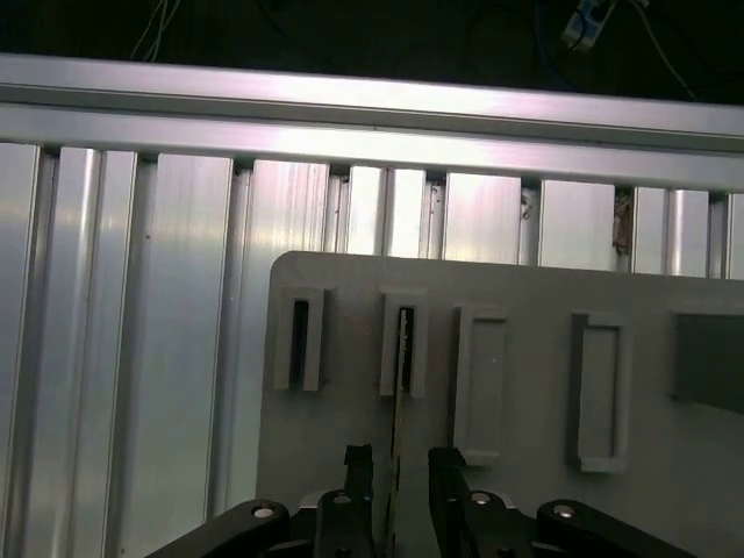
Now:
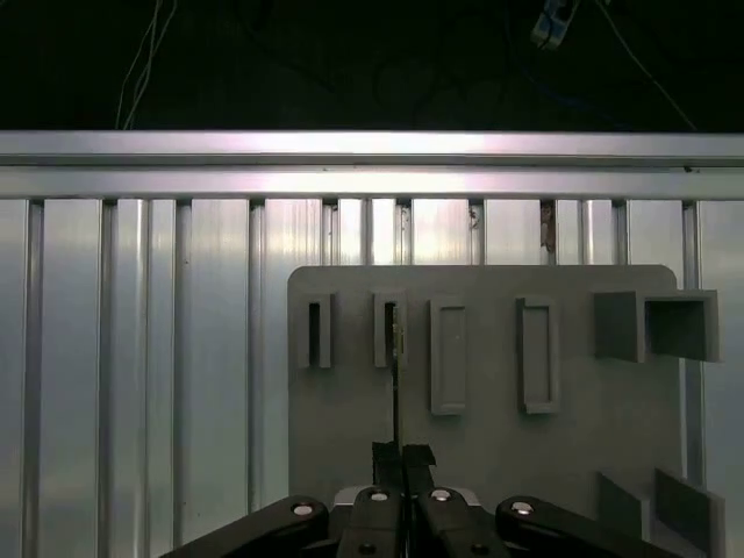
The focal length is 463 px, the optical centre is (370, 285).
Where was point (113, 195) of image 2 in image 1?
[55, 142]
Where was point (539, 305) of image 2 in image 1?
[607, 324]
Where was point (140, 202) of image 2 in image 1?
[90, 153]
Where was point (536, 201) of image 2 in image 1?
[610, 187]
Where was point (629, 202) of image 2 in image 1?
[732, 197]
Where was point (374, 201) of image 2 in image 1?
[398, 173]
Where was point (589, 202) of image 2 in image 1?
[680, 193]
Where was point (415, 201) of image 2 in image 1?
[452, 176]
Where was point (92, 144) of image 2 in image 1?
[33, 71]
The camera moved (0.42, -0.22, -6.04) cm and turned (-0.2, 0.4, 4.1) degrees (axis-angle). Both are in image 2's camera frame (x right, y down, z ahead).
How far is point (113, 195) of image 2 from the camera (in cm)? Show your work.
In image 1: (55, 142)
Lens distortion: small
Corrected for the turn = (55, 142) rotated by (0.2, -0.4, -4.1) degrees = (40, 163)
Shift in x = 40 - 113 = -73 px
Pixels from centre = 40 - 370 = -330 px
Depth = (focal length × move right - pixels from centre × move ahead) / shift = (463 × 0.42 - (-330) × (-6.04)) / (-73) = (194.46 - 1993.2) / (-73) = -1798.74 / (-73) = 24.6 cm
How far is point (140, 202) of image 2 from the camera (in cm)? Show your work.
In image 1: (90, 153)
Lens distortion: small
Corrected for the turn = (90, 153) rotated by (0.2, -0.4, -4.1) degrees = (76, 171)
Shift in x = 76 - 140 = -64 px
Pixels from centre = 76 - 370 = -294 px
Depth = (focal length × move right - pixels from centre × move ahead) / shift = (463 × 0.42 - (-294) × (-6.04)) / (-64) = (194.46 - 1775.76) / (-64) = -1581.3 / (-64) = 24.7 cm
